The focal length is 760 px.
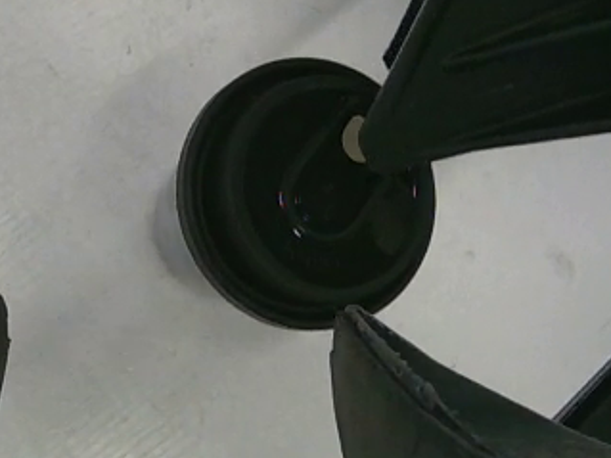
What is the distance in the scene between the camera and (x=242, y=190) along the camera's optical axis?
8.85 inches

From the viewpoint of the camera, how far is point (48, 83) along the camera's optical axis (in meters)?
0.313

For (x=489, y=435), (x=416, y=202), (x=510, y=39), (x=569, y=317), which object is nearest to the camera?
(x=489, y=435)

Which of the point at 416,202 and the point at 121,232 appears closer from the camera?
the point at 416,202

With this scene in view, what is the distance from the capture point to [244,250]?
0.222 m

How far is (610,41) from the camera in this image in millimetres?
175

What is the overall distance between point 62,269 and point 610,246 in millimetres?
289

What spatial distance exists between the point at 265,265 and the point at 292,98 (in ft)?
0.174

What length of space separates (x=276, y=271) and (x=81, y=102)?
14.5 centimetres

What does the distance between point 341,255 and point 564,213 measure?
219 mm

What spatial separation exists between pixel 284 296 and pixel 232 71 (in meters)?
0.154

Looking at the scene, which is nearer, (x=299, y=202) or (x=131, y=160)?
(x=299, y=202)

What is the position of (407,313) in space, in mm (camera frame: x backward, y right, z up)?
(-372, 47, -40)

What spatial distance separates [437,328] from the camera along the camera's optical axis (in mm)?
378

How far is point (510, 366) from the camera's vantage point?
0.393m

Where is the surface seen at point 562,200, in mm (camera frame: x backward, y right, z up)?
(-418, 133, 15)

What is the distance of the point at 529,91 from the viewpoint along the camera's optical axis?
0.186m

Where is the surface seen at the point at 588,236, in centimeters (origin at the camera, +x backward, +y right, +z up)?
(-42.3, 14.8, -0.4)

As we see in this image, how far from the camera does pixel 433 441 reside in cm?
8.8

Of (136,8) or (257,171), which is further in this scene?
(136,8)

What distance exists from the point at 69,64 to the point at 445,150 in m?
0.188

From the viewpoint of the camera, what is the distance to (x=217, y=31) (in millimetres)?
348

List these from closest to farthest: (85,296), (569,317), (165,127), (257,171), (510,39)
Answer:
(510,39), (257,171), (85,296), (165,127), (569,317)
